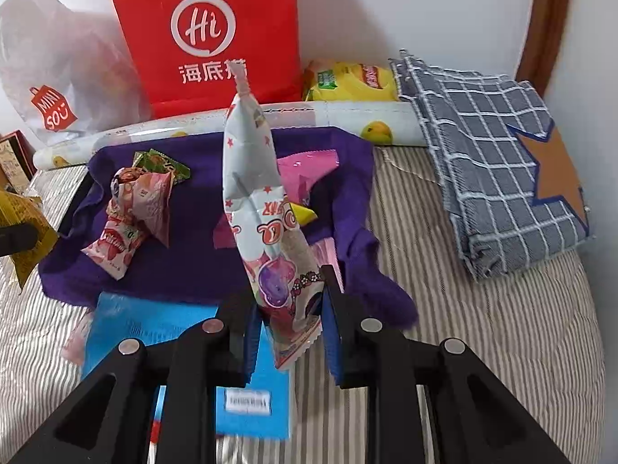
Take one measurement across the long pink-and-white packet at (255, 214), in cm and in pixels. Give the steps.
Actual size ≈ 2.2 cm
Endpoints: (228, 224), (289, 203)
Size in pixels = sqrt((289 - 228)^2 + (224 - 203)^2) = 65 px
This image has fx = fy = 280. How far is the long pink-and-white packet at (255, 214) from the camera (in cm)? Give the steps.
Distance = focal length * actual size / size in pixels = 280 * 2.2 / 65 = 9.5 cm
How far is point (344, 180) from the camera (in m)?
0.27
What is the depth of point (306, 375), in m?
0.18
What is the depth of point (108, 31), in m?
0.33
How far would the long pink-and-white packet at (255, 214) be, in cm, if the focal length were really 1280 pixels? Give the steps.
Distance = focal length * actual size / size in pixels = 1280 * 2.2 / 65 = 43.3 cm
